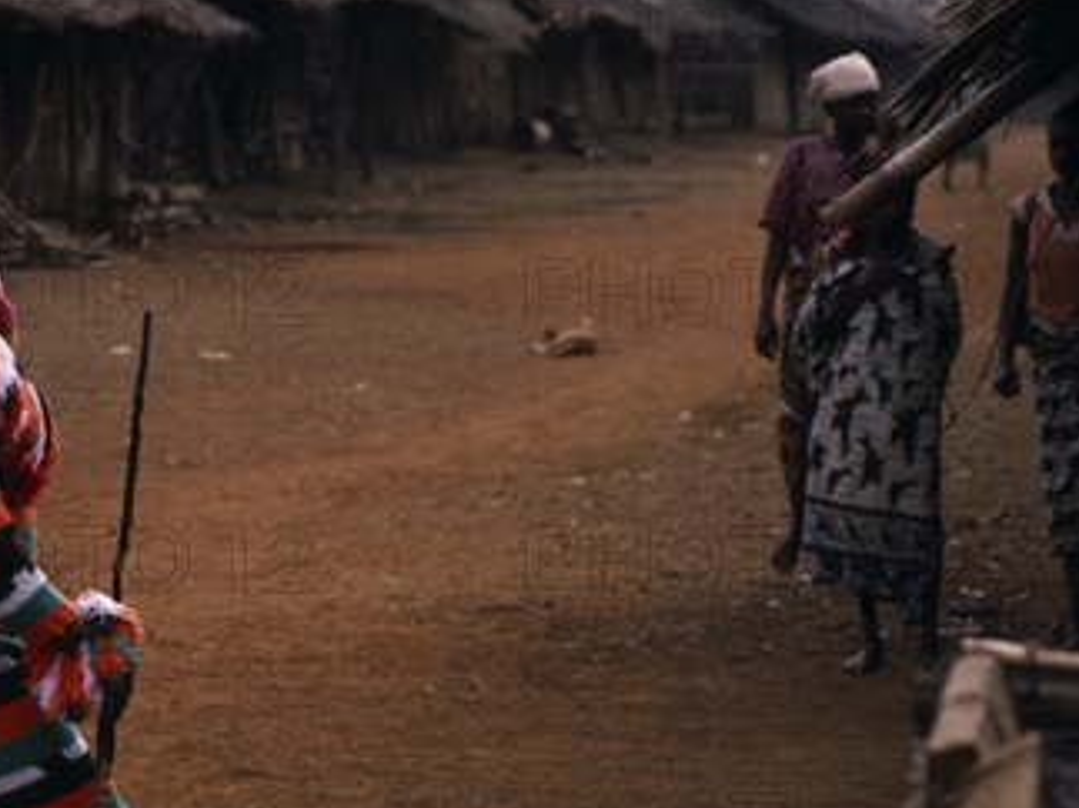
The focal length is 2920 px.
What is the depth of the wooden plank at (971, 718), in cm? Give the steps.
Edges: (988, 651), (940, 805)
Real size ≈ 14.0 cm
Size in pixels = √((988 - 940)² + (805 - 651)²) = 161 px
Depth = focal length × real size / size in pixels = 2920 × 14.0 / 161 = 253.9 cm
